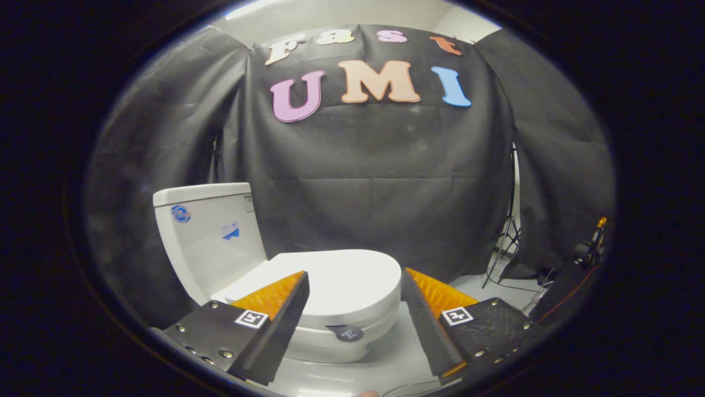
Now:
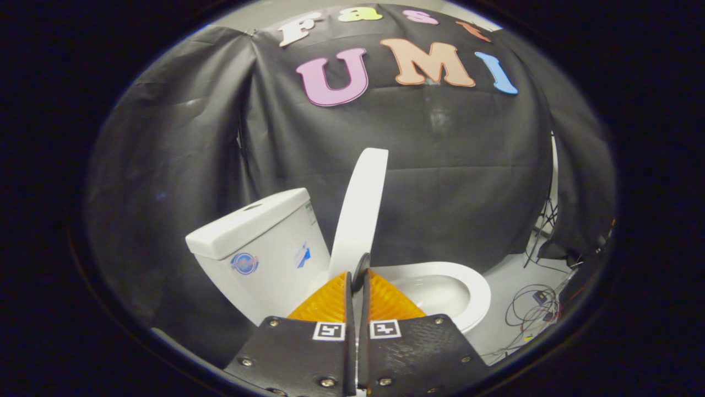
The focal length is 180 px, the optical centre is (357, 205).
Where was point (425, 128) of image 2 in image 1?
[363, 142]
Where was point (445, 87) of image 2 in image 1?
[388, 103]
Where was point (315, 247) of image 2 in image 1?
[248, 232]
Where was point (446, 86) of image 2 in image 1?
[389, 102]
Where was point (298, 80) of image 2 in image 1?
[270, 98]
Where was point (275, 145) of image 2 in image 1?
[242, 151]
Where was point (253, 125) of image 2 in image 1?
[227, 133]
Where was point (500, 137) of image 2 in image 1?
[442, 149]
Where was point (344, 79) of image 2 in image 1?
[303, 98]
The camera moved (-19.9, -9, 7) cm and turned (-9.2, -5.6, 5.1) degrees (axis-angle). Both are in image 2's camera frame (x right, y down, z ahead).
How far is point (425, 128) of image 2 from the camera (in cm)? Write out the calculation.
In image 1: (363, 142)
Lens distortion: too large to triangulate
Depth by eye ≈ 59.6 cm
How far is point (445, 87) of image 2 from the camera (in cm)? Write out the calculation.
In image 1: (388, 103)
Lens distortion: too large to triangulate
Depth by eye ≈ 50.0 cm
